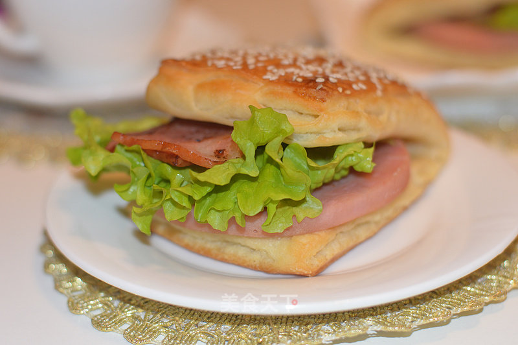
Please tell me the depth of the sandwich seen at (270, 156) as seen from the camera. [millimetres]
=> 276 millimetres
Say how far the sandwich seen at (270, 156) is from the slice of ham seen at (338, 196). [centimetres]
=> 3.3 centimetres
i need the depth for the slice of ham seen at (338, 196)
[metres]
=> 0.292 metres
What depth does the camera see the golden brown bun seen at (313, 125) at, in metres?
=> 0.279 metres
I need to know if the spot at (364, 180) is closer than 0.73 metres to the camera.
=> yep
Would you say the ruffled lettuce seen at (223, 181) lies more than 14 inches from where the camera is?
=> nope
